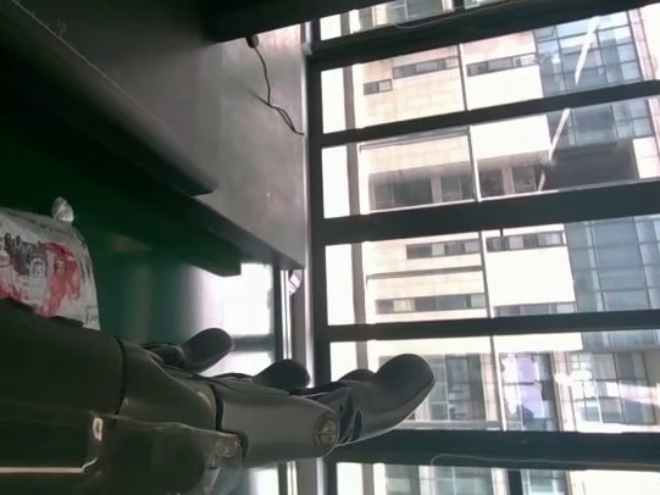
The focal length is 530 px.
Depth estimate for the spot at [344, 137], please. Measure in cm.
339.0 cm from the camera.

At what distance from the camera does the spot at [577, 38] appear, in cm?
Looks like 299.6 cm.

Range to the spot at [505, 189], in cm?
294.0 cm or so.

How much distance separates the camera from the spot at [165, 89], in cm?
Approximately 38.7 cm.

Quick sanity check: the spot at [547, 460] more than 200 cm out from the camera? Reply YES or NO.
YES

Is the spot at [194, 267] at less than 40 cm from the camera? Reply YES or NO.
NO

